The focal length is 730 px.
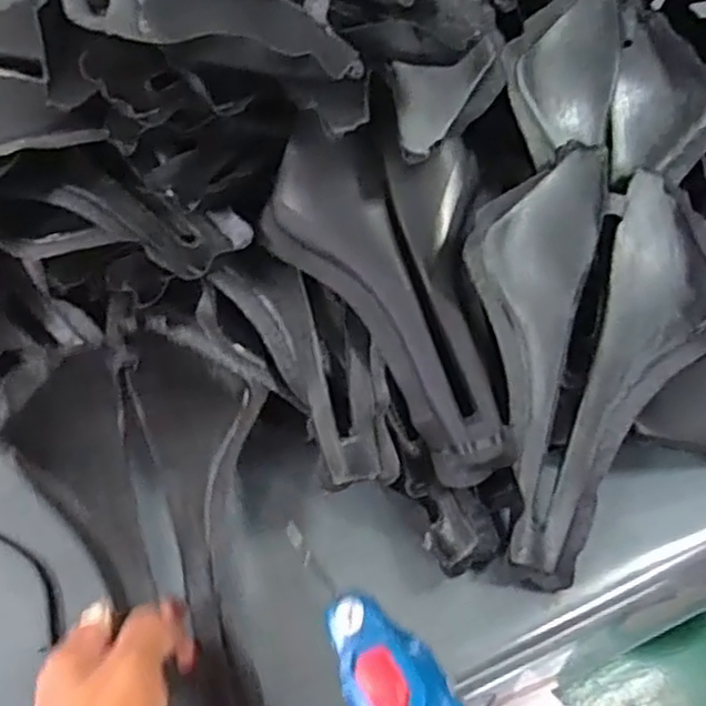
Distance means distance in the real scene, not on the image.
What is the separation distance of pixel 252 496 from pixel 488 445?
0.483 feet

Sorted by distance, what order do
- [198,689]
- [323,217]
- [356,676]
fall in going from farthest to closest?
[323,217] → [198,689] → [356,676]

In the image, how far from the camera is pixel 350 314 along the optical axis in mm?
417

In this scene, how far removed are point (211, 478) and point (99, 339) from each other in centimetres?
14.2

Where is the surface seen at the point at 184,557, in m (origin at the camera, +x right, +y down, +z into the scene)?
(-0.085, 0.103, 0.368)

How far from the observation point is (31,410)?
0.41 meters

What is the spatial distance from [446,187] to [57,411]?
258mm

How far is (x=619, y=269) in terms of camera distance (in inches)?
16.10

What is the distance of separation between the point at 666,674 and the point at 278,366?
107.3 cm

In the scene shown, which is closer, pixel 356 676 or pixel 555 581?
pixel 356 676

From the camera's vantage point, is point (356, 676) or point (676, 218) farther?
point (676, 218)

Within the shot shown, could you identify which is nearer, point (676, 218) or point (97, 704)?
point (97, 704)

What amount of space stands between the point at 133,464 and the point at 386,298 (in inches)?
6.46

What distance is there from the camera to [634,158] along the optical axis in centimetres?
43.2

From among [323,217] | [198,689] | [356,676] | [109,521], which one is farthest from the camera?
[323,217]

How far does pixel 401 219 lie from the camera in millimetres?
422

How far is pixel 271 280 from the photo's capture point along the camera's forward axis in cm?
42.9

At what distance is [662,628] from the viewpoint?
3.900 feet

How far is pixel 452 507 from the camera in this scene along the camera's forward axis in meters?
0.42

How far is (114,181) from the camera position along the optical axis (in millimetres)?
441

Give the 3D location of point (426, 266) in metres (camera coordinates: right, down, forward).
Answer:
(0.042, -0.049, 0.414)

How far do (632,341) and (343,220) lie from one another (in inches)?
6.80

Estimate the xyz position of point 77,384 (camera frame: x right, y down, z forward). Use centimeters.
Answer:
(-16.2, 1.9, 42.8)
